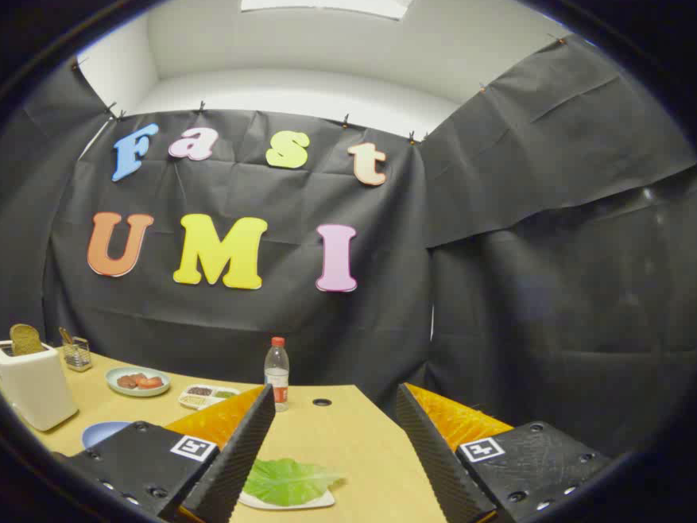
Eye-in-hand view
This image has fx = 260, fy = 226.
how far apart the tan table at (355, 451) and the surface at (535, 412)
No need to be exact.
54 cm
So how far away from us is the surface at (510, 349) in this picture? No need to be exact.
63 cm
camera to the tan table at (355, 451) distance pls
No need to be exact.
35 cm
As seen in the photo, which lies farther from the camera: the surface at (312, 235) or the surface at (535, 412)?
The surface at (312, 235)
